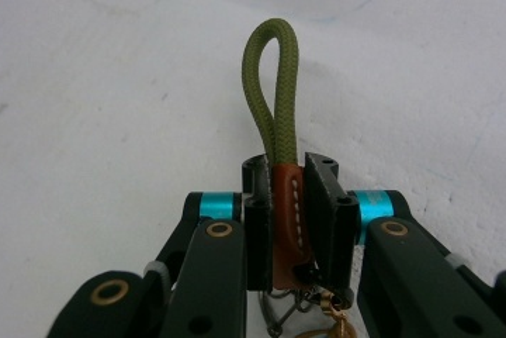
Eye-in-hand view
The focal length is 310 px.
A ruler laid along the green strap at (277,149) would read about 2.2 inches.
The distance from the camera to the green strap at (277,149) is 4.3 inches.
